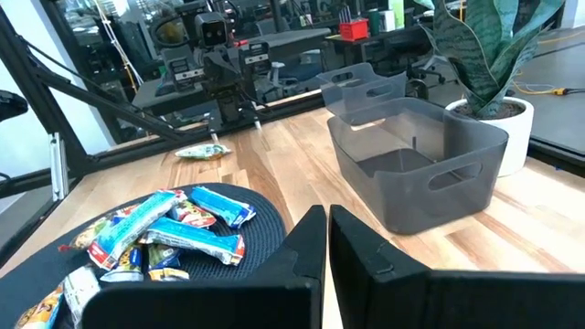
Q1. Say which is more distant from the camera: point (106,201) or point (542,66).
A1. point (542,66)

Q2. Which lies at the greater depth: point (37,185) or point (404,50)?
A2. point (404,50)

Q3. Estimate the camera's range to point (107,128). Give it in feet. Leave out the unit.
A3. 11.1

